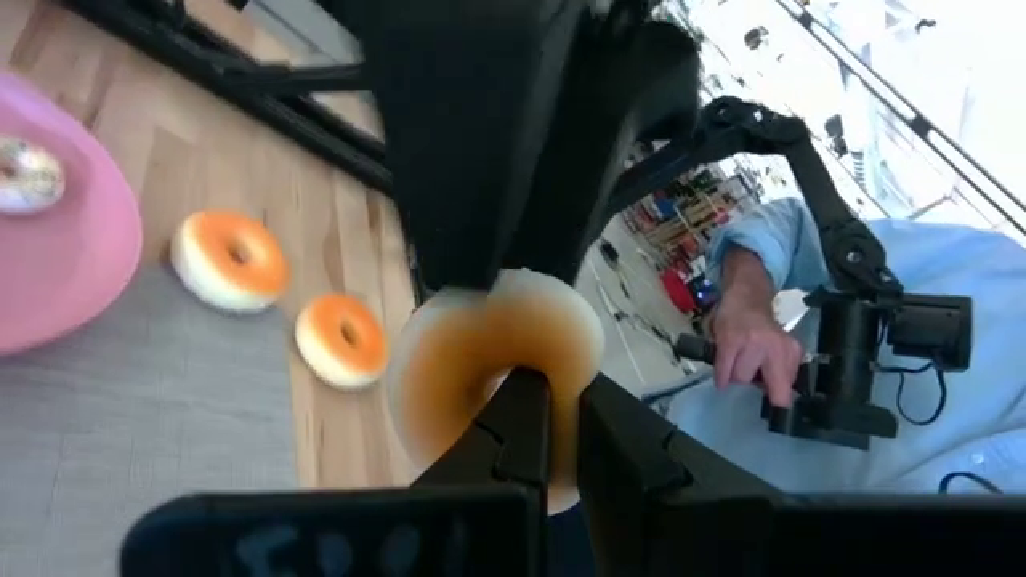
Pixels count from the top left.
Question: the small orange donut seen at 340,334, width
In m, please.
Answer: Looks like 0.07 metres.

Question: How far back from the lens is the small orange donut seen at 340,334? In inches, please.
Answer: 17 inches, roughly.

